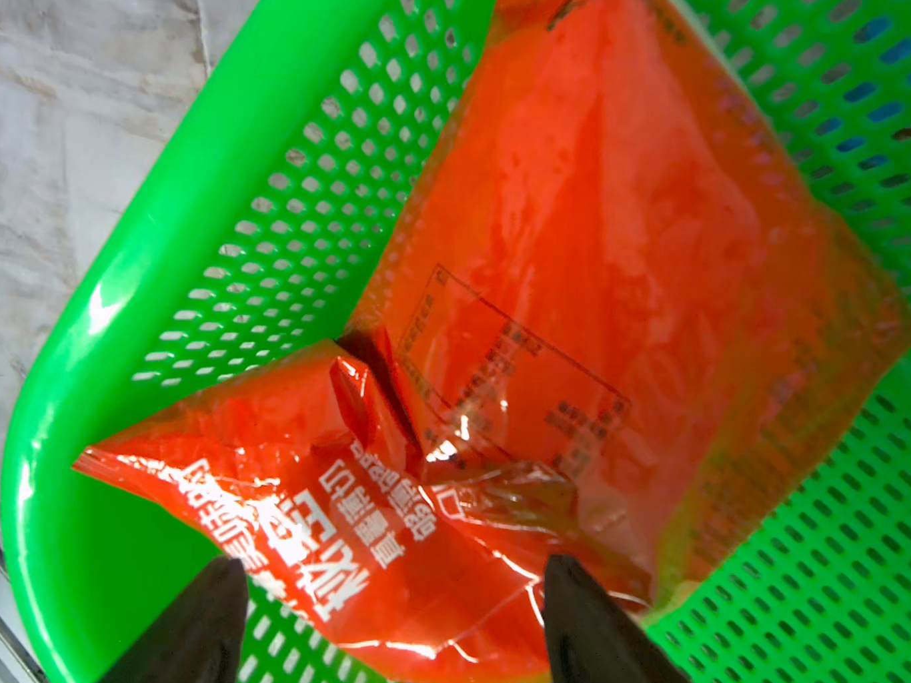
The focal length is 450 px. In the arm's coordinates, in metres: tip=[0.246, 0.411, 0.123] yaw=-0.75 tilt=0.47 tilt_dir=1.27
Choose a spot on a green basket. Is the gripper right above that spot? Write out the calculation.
Green basket: at (872, 615)
Spot straight below the gripper: (409, 542)
Gap right in the picture ≈ 0.157 m
Gap up in the picture ≈ -0.052 m
Picture right, in the arm's axes = (cos(yaw), sin(yaw)) = (cos(-0.75), sin(-0.75)) = (0.732, -0.682)
Picture up, in the arm's axes = (-sin(yaw), cos(yaw)) = (0.682, 0.732)
Move = gap right × picture right + gap up × picture up = 0.157 × (0.732, -0.682) + (-0.052) × (0.682, 0.732) = (0.079, -0.145) m
Goal = tip + move = (0.246, 0.411) + (0.079, -0.145) = (0.325, 0.266) m
Length of the move = √(0.079² + (-0.145)²) = 0.165 m
Lined up (within 0.02 m)? 0.165 ≥ 0.02, so no
